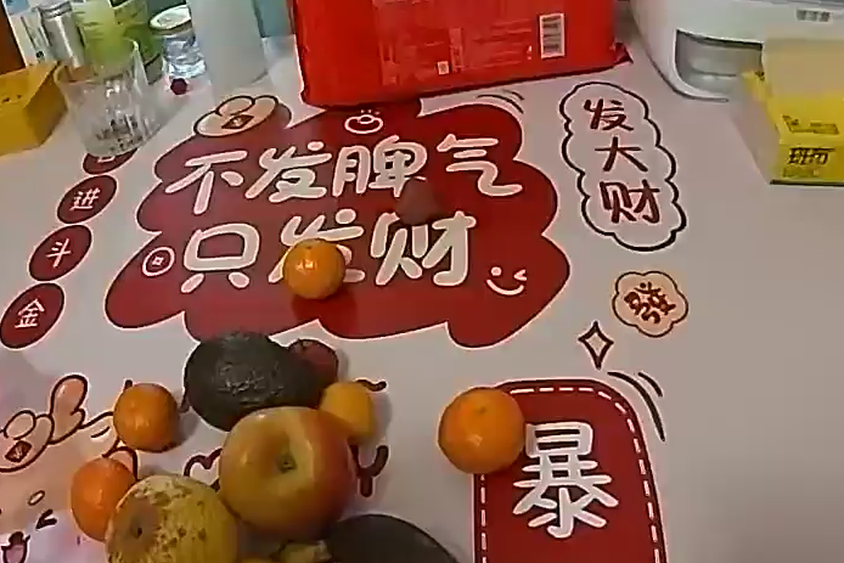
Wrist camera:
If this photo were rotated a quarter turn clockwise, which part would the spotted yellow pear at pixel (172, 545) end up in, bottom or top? top
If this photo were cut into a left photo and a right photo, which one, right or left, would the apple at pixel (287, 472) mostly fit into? left
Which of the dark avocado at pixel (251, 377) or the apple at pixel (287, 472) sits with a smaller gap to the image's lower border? the apple
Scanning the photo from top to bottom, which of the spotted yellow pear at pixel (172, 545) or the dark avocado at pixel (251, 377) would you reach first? the dark avocado
